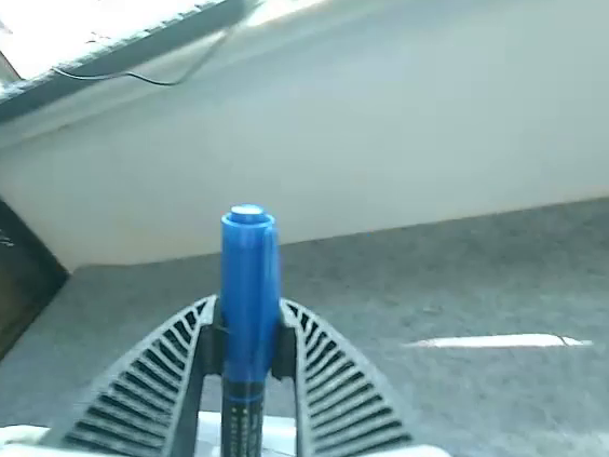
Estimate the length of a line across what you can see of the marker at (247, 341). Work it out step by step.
Real size ≈ 1.2 cm
Opposite edges: (226, 341), (274, 341)
Size in the image = 274 - 226 = 48 px
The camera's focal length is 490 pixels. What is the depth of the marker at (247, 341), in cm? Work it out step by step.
Distance from the camera = focal length × real size / size in the image = 490 × 1.2 / 48 = 12.2 cm
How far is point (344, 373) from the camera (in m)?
0.101
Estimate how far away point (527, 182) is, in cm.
47.4
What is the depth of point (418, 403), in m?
0.379
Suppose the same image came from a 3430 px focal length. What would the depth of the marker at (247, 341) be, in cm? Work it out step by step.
Distance from the camera = focal length × real size / size in the image = 3430 × 1.2 / 48 = 85.8 cm
